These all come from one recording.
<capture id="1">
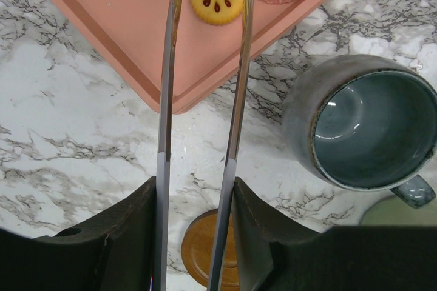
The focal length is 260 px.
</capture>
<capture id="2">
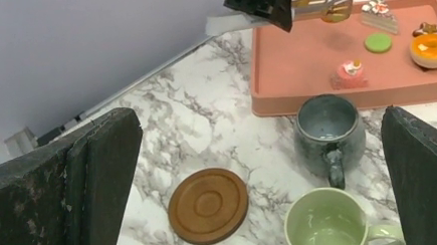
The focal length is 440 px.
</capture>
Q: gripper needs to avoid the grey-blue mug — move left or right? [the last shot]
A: left
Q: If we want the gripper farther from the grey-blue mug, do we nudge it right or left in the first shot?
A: left
